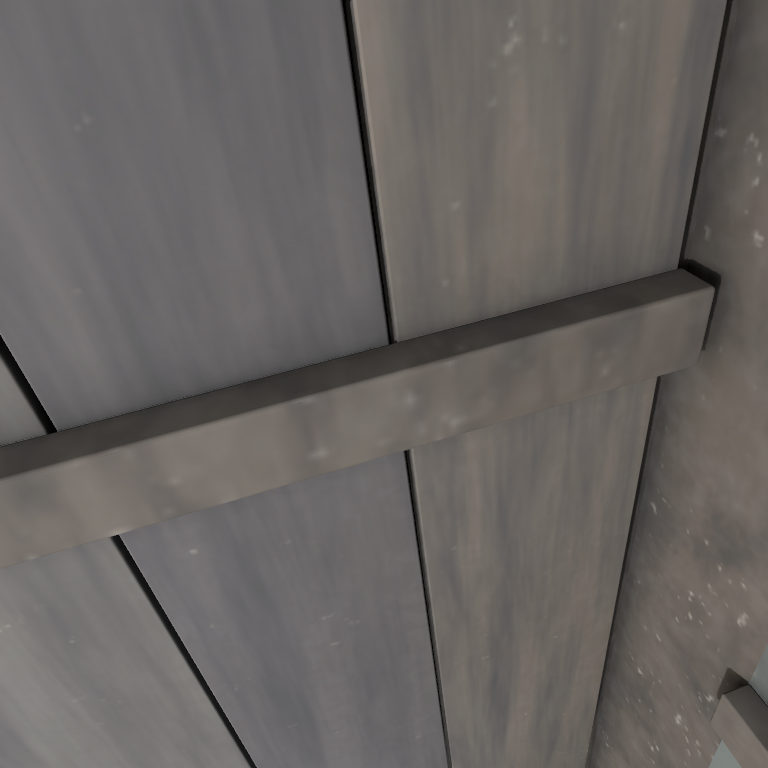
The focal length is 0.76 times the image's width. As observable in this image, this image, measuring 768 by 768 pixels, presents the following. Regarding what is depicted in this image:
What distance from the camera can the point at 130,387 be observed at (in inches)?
12.98

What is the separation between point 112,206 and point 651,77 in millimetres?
282

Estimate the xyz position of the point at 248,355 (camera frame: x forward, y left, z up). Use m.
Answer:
(0.339, 0.077, 0.016)

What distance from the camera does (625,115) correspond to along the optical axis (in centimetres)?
32.3

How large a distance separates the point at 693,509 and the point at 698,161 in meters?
0.272

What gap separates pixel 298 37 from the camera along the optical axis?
0.260 m

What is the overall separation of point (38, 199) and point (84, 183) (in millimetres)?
21

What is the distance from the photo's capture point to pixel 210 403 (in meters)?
0.332

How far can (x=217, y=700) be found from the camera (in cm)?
51.6

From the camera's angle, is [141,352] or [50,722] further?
[50,722]

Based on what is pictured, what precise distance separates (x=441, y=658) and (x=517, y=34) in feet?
1.724

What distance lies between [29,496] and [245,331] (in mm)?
141

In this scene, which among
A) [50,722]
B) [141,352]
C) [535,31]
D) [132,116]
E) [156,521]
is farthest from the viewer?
[50,722]

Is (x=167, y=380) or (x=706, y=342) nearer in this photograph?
(x=167, y=380)

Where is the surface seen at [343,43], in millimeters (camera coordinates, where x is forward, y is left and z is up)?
(267, 18, 153)

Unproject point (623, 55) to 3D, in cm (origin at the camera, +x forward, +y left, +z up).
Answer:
(30.4, -12.3, 16.8)

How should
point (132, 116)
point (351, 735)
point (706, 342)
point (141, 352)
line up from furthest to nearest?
point (351, 735) > point (706, 342) > point (141, 352) > point (132, 116)

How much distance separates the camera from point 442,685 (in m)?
0.610

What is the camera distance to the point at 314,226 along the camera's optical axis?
1.013 feet

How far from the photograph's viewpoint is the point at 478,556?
0.505m

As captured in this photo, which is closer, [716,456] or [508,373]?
[508,373]

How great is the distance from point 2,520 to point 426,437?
0.237 m

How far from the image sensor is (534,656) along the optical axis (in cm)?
63.0
